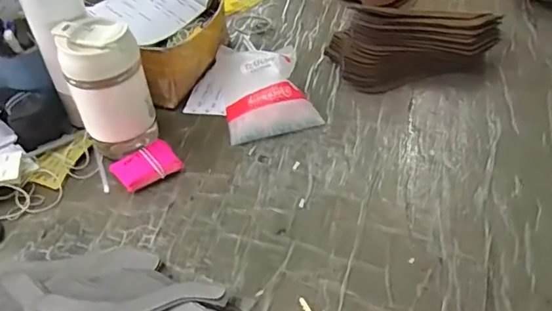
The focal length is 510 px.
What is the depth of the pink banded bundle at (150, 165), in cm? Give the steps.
Endpoints: (119, 181), (174, 152)
Real span ≈ 7.3 cm
Span in pixels = √((174 - 119)² + (181 - 152)²) = 62 px
Depth = focal length × real span / span in pixels = 510 × 7.3 / 62 = 60.0 cm
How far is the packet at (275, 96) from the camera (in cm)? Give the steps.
Endpoints: (230, 142), (324, 120)
Real span ≈ 12.8 cm
Span in pixels = √((324 - 230)² + (142 - 120)²) = 97 px
Depth = focal length × real span / span in pixels = 510 × 12.8 / 97 = 67.3 cm
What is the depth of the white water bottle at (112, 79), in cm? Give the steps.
Endpoints: (85, 17), (130, 153)
Real span ≈ 16.7 cm
Span in pixels = √((130 - 85)² + (153 - 17)²) = 143 px
Depth = focal length × real span / span in pixels = 510 × 16.7 / 143 = 59.6 cm
